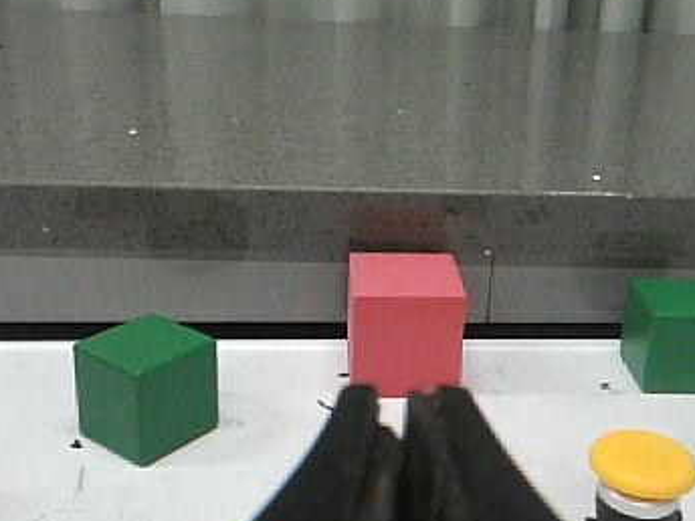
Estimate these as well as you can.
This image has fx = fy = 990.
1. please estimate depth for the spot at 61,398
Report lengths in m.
0.530 m
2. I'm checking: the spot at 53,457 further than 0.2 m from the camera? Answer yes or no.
yes
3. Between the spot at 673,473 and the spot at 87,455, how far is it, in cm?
27.4 cm
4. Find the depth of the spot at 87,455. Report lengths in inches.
18.9 in
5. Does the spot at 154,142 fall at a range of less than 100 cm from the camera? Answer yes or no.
yes
